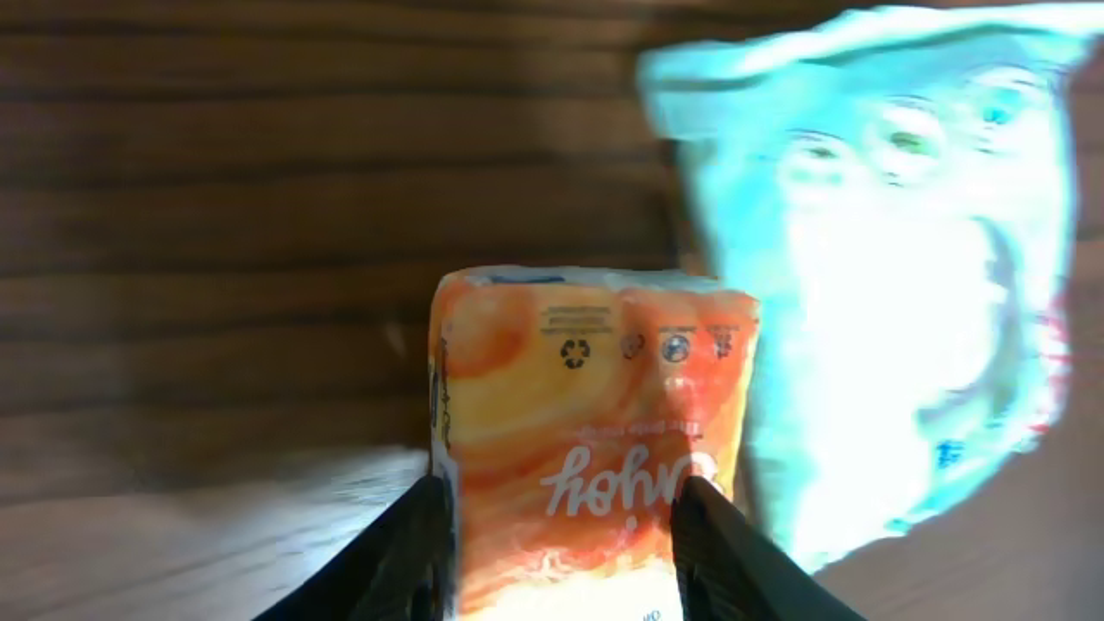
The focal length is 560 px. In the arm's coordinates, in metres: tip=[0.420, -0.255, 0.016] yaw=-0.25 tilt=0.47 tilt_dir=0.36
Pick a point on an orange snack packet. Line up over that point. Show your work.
Orange snack packet: pixel (594, 430)
Spot straight below the gripper: (551, 509)
Offset right in the picture ~ 0.003 m
Offset up in the picture ~ 0.017 m
Picture right, in the arm's axes = (cos(yaw), sin(yaw)) = (cos(-0.25), sin(-0.25)) = (0.969, -0.247)
Picture up, in the arm's axes = (-sin(yaw), cos(yaw)) = (0.247, 0.969)
Move = offset right * picture right + offset up * picture up = 0.003 * (0.969, -0.247) + 0.017 * (0.247, 0.969) = (0.007, 0.016) m
New position = tip + move = (0.420, -0.255) + (0.007, 0.016) = (0.427, -0.239) m
Length of the move = sqrt(0.007**2 + 0.016**2) = 0.017 m
Lined up to begin with (within 0.02 m)? 0.017 < 0.02, so yes
